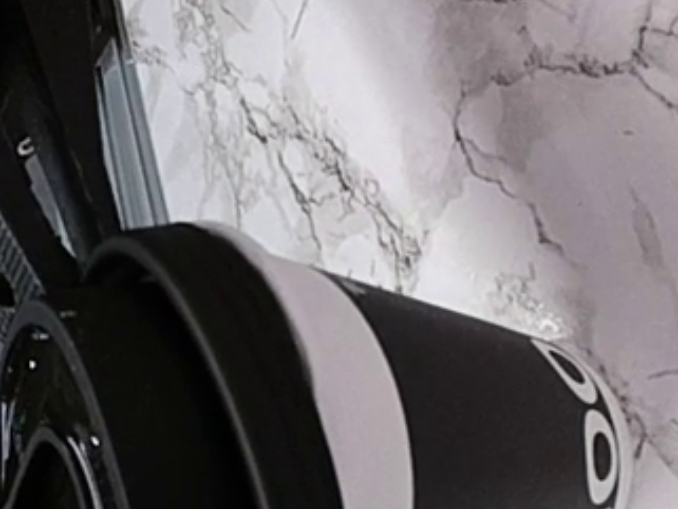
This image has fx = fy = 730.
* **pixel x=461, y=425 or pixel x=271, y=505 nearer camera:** pixel x=271, y=505
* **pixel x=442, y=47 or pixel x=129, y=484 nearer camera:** pixel x=129, y=484
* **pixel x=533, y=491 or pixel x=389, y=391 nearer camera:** pixel x=389, y=391
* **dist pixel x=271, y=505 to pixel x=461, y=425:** 0.040m
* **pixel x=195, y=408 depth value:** 0.082m
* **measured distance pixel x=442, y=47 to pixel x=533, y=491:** 0.147m
